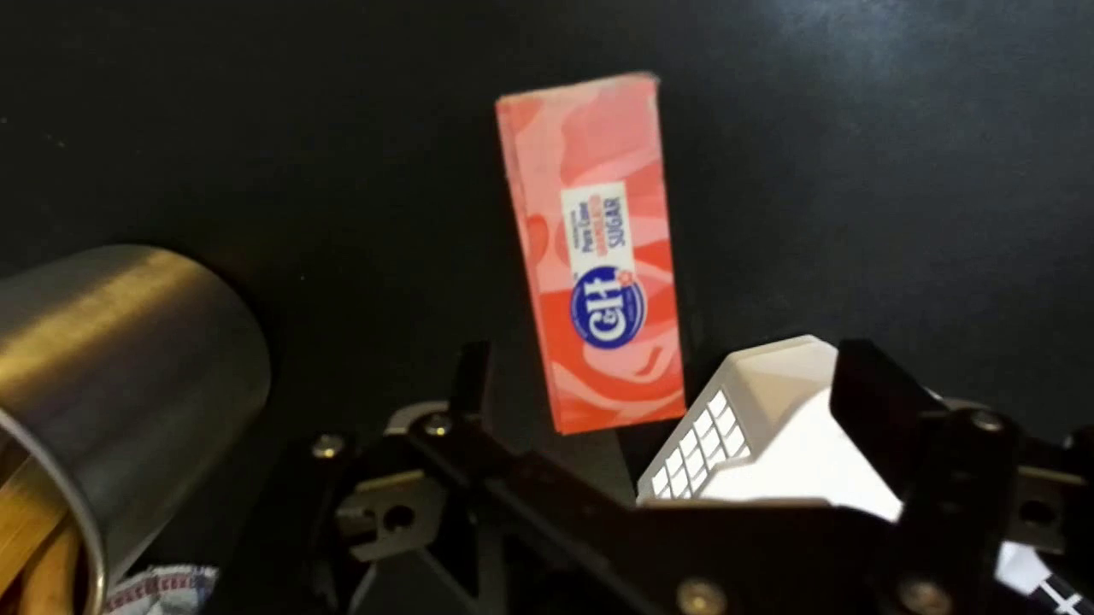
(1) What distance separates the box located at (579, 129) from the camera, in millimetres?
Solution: 159 millimetres
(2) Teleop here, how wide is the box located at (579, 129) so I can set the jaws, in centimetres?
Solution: 4.0 centimetres
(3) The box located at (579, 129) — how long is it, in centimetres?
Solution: 9.6 centimetres
